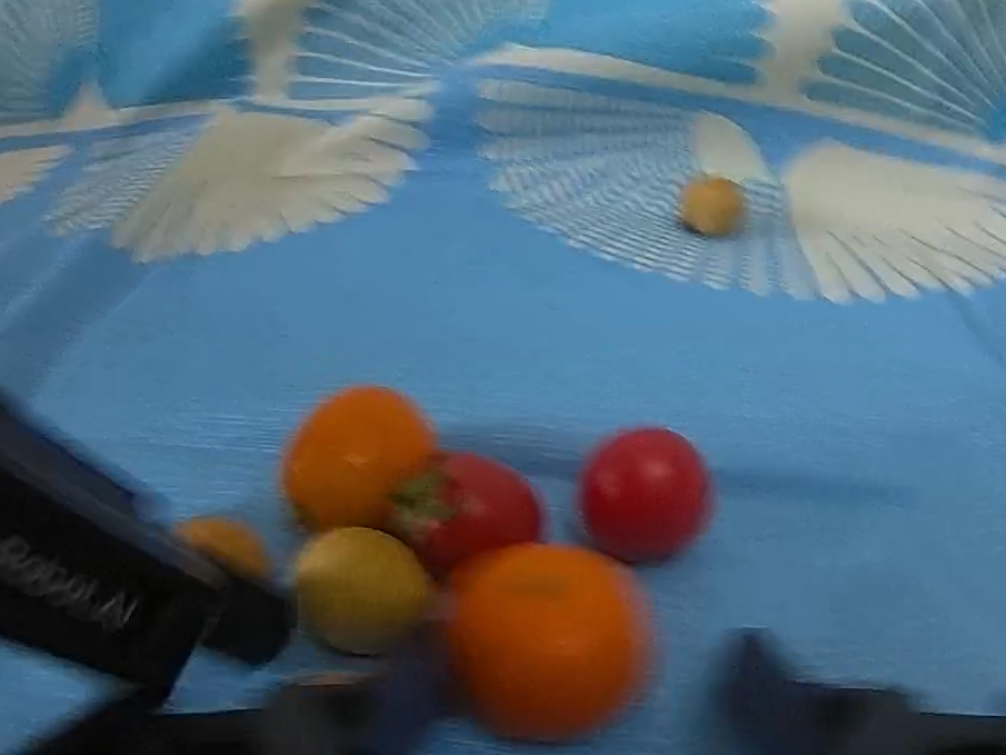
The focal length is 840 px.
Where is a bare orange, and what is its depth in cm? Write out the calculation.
Location: (547, 628)
Endpoints: (447, 642), (651, 642)
Size in pixels = 651 - 447 = 204 px
True size ~ 3.5 cm
Depth = focal length * true size / size in pixels = 840 * 3.5 / 204 = 14.4 cm
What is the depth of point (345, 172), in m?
0.367
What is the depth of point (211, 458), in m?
0.214
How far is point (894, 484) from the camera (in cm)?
20.7
